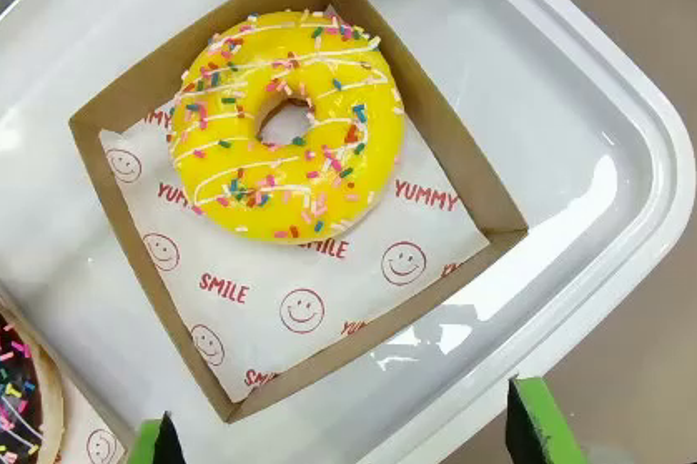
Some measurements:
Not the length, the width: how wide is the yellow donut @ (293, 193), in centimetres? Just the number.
8.7
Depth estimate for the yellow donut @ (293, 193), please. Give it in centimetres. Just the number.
21.5
